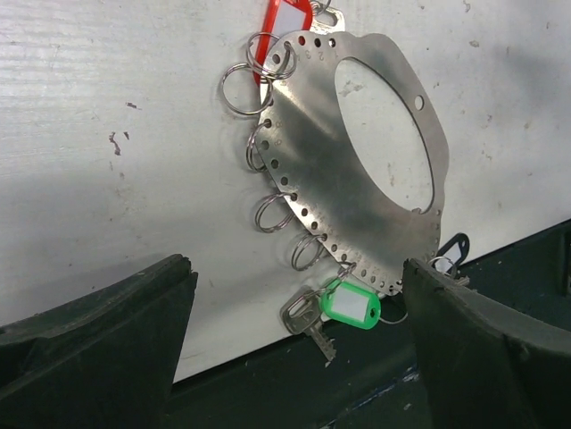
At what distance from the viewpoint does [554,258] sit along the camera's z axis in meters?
0.366

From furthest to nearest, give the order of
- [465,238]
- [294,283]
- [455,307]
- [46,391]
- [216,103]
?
1. [465,238]
2. [294,283]
3. [216,103]
4. [455,307]
5. [46,391]

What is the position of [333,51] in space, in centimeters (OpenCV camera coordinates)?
(2.4, -8.2, 19.4)

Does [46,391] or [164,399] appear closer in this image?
[46,391]

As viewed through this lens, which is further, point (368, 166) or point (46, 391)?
point (368, 166)

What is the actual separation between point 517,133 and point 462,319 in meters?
0.273

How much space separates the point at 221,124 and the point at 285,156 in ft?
0.112

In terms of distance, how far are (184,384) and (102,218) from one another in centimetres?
8.6

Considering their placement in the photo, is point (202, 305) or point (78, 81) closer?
point (78, 81)

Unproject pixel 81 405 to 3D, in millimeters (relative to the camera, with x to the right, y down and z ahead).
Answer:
(-41, 39, 80)

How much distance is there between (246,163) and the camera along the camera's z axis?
181 millimetres

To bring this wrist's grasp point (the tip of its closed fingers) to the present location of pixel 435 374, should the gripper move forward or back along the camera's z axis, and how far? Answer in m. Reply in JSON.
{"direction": "back", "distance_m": 0.043}

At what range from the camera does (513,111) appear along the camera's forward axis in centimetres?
29.0

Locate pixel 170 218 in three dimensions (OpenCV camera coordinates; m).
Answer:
(-0.048, 0.002, 0.167)

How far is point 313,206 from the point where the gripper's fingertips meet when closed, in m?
0.057

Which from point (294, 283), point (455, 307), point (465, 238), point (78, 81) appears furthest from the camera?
point (465, 238)

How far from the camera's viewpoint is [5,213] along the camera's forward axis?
0.137m

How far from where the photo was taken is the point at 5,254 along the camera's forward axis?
0.456 feet

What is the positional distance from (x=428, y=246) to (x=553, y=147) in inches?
7.20

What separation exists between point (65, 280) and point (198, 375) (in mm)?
75

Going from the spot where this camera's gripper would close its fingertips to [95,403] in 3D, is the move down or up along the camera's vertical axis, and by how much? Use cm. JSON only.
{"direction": "down", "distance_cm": 2.2}

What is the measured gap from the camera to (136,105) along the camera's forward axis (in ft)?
0.502

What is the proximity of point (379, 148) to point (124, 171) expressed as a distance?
0.138 meters

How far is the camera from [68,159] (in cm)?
14.4

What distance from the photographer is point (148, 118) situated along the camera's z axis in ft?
0.512

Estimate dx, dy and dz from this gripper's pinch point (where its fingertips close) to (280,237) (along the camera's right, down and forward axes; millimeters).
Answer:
(-6, -7, 47)

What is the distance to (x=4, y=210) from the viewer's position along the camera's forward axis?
0.449 ft
